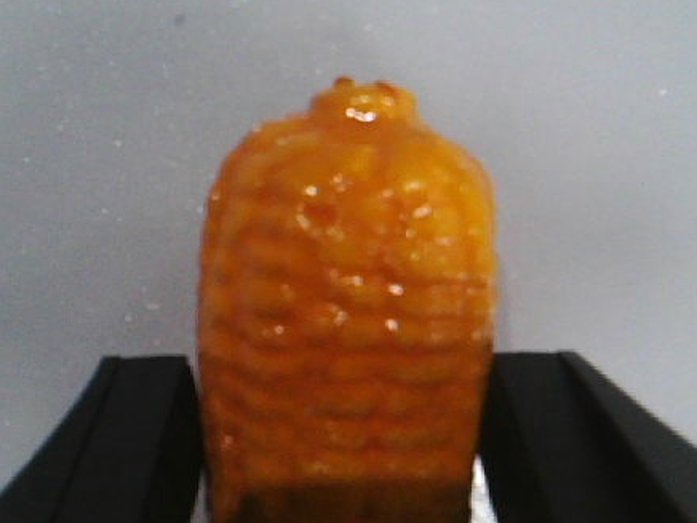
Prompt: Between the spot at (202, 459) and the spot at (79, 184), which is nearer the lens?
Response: spot at (202, 459)

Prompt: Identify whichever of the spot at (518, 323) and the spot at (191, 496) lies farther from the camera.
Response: spot at (518, 323)

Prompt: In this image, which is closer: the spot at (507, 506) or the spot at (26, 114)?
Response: spot at (507, 506)

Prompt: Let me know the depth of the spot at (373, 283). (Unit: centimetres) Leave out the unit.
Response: 9.5

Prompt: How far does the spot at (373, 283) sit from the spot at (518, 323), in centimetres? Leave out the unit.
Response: 5.6

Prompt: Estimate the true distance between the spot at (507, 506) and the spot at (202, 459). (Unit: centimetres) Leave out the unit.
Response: 4.2

